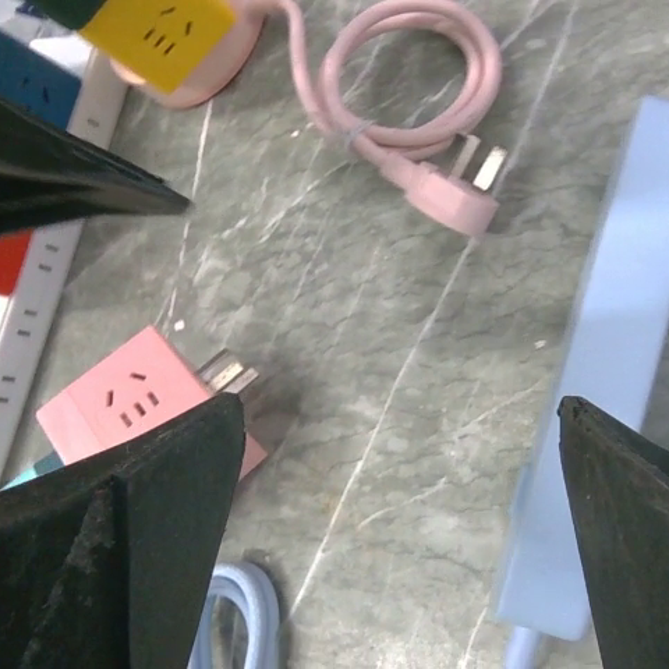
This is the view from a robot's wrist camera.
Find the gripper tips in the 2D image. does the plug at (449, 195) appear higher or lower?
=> higher
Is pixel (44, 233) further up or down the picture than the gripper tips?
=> up
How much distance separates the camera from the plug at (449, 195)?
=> roughly 0.23 m
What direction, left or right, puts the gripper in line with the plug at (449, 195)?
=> right
